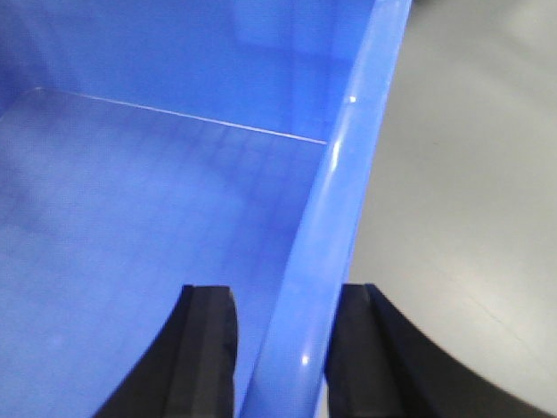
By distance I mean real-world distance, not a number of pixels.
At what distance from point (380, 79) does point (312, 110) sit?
156 millimetres

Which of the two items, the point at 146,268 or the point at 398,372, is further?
the point at 146,268

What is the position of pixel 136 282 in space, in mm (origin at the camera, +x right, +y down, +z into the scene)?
(-94, 48, 293)

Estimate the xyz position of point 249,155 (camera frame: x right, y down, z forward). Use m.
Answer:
(-0.024, -0.043, 0.352)

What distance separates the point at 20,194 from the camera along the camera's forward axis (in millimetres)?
353

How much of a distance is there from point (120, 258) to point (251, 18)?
0.19 m

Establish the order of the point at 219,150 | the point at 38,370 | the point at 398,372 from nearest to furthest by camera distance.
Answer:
the point at 398,372
the point at 38,370
the point at 219,150

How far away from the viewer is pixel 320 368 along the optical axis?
108mm

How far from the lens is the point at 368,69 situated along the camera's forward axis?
17.0 cm

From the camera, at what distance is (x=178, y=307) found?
0.10m

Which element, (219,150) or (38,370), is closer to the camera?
(38,370)

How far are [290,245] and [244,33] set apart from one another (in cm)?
15.7

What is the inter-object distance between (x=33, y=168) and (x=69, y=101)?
0.06 metres

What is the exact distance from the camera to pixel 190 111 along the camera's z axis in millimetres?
334

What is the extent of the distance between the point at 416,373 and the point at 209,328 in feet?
0.14

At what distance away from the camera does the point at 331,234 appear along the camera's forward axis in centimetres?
11.1

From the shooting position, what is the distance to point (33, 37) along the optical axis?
359 mm

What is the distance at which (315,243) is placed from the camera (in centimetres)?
10.7

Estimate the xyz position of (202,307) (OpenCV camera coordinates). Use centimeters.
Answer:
(-1.7, 2.2, 10.0)

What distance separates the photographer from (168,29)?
323mm

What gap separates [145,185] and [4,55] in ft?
0.54

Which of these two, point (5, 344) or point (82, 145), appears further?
point (82, 145)

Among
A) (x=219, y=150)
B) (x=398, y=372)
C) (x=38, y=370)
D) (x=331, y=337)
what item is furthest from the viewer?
(x=219, y=150)
